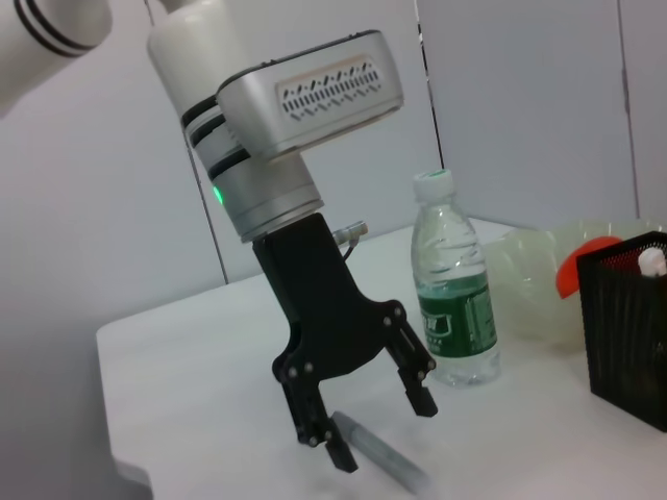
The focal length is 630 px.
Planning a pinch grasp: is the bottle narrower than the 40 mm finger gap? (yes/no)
No.
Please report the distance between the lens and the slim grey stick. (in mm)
Around 447 mm.
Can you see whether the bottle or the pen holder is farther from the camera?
The bottle.
